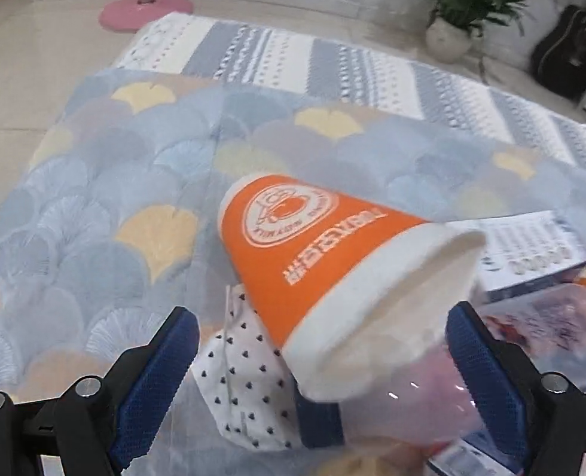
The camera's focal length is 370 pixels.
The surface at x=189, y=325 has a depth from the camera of 109 mm.
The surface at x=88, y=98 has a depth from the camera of 265 mm.
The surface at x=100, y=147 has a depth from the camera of 237 mm.
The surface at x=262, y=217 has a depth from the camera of 160 mm.
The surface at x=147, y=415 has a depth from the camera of 77 mm.
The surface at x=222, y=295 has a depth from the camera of 197 mm.
